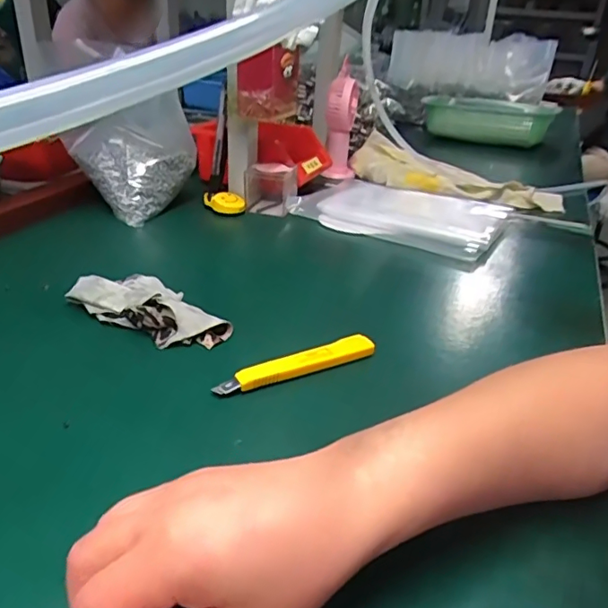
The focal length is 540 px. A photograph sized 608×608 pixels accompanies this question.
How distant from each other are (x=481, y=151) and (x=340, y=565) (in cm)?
110.7

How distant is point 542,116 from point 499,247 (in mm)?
610

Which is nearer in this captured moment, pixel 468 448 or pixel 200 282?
pixel 468 448

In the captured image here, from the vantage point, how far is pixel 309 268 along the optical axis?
589 mm

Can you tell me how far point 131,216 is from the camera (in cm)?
65.8

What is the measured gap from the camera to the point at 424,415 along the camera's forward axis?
0.278 meters

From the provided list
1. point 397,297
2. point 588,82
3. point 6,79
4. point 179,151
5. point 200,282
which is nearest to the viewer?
point 397,297

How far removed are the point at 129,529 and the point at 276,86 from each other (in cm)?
53.8

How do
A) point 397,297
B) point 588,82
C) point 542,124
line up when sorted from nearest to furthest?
1. point 397,297
2. point 542,124
3. point 588,82

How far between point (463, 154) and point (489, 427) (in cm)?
100.3

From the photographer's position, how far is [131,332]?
445 millimetres

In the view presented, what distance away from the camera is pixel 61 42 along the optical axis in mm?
1695

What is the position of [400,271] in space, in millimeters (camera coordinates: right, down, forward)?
(102, -35, 572)

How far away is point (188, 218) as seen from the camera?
2.246 ft

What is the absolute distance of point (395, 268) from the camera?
57.9cm

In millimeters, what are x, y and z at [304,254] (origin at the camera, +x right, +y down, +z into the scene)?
(1, -57, 621)

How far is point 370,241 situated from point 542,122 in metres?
0.689

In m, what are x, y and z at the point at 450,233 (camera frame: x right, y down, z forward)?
(0.171, -0.082, 0.631)

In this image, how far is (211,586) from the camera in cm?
19.7

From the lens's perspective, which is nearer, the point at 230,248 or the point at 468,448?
the point at 468,448

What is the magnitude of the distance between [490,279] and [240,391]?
312mm

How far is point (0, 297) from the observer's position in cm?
49.7

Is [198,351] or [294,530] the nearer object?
[294,530]
